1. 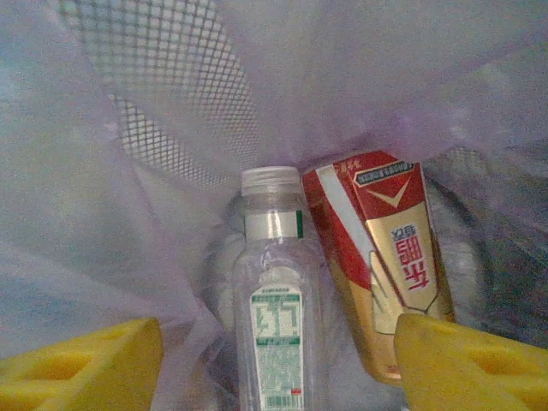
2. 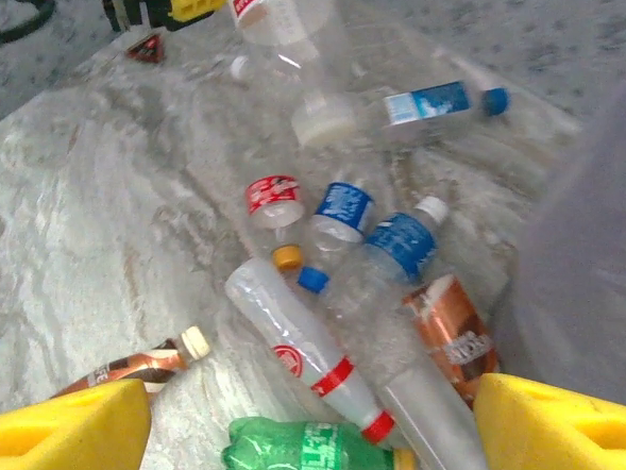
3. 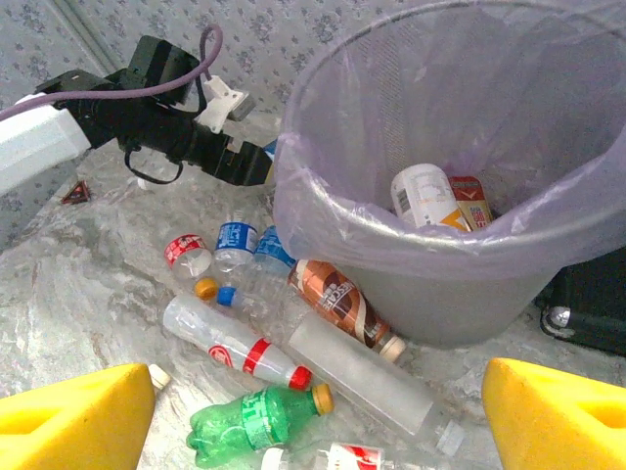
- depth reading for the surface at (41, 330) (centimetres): 59.9
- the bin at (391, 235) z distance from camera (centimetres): 22.1
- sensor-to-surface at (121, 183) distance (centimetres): 74.7
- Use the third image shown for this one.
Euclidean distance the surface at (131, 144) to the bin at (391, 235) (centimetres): 35.7
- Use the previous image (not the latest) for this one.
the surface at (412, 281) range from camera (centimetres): 40.2
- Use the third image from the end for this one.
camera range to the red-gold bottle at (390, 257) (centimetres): 18.8
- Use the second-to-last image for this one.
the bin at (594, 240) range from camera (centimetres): 16.8
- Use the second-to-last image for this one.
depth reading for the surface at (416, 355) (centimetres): 41.4
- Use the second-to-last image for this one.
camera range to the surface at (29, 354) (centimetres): 44.7
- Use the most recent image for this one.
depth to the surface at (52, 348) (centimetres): 57.5
